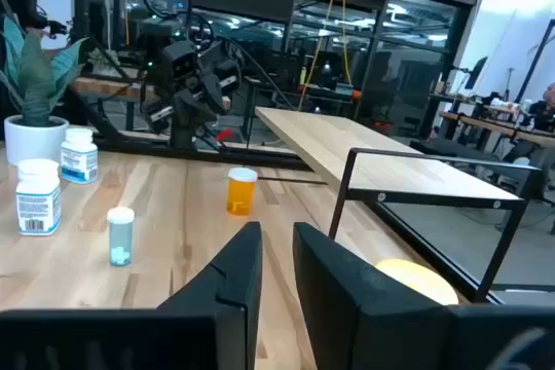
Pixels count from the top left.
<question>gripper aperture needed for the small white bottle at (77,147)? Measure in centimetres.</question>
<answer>approximately 5.6 centimetres</answer>
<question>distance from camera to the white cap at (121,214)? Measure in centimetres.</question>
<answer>approximately 35.9 centimetres</answer>
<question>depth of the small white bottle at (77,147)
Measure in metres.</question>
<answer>approximately 0.533 metres</answer>
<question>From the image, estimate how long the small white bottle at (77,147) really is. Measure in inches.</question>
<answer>approximately 3.5 inches</answer>
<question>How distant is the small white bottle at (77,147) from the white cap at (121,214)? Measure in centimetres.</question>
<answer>approximately 24.0 centimetres</answer>
